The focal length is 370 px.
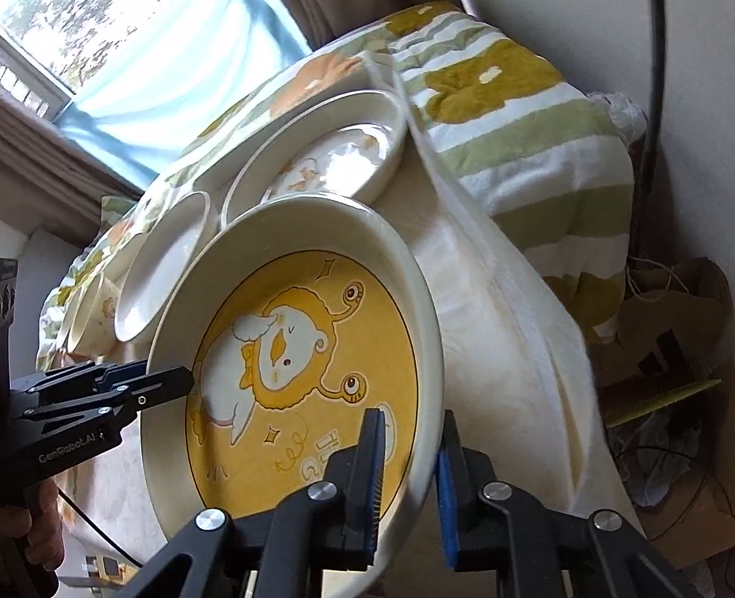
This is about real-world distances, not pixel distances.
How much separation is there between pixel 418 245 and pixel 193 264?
0.135 metres

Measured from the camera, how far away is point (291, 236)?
18.3cm

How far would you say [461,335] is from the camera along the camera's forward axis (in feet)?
0.560

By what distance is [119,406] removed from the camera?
15.1cm

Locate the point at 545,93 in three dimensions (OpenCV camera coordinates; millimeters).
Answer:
(257, -320, 442)

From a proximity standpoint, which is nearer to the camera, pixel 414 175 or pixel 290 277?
pixel 290 277

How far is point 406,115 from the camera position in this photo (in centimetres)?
22.4

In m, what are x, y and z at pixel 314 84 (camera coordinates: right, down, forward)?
(-0.156, -0.586, 0.866)

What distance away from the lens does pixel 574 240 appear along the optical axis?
0.448m

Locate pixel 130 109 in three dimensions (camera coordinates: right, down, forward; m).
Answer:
(-1.073, -0.856, 1.203)

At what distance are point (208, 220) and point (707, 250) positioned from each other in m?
0.730

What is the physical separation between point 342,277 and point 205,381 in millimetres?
113

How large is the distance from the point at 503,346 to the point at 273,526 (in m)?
0.125

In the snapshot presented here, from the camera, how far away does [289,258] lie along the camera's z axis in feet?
0.629

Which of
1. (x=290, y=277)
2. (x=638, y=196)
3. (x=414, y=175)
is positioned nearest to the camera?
(x=290, y=277)

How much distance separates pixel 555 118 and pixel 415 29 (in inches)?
25.13

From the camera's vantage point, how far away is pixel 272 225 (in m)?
0.182

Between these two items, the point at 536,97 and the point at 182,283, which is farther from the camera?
the point at 536,97

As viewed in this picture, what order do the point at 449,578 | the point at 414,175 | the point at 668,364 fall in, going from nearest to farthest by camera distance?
the point at 449,578 < the point at 414,175 < the point at 668,364

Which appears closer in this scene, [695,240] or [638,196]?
[638,196]

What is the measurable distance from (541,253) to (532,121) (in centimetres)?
19.6

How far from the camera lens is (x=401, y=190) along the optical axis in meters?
0.228

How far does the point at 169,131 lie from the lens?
4.441 feet
